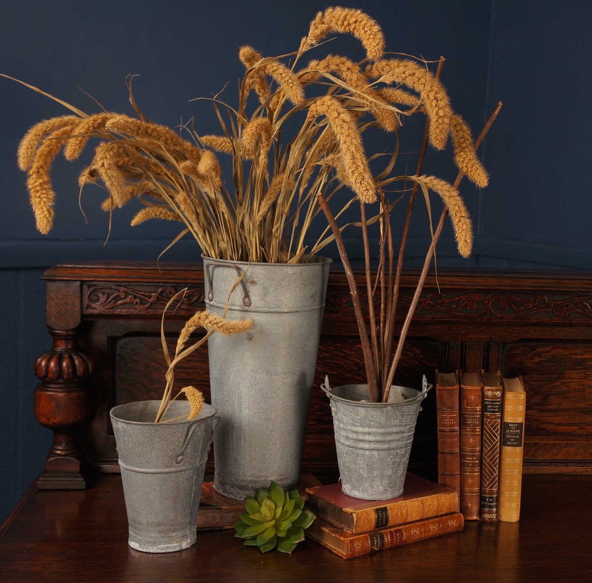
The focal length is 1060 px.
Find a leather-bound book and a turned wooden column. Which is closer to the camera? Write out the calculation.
Leather-bound book: pixel (381, 535), depth ≈ 124.4 cm
Turned wooden column: pixel (64, 389), depth ≈ 140.3 cm
Depths: 124.4 < 140.3
Closer to the camera: leather-bound book
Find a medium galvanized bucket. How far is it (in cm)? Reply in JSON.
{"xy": [264, 370], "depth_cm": 128.5}
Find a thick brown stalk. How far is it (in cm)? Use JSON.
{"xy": [403, 244], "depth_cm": 130.2}
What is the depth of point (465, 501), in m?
1.347
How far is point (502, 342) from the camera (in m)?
1.494
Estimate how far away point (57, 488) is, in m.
1.402
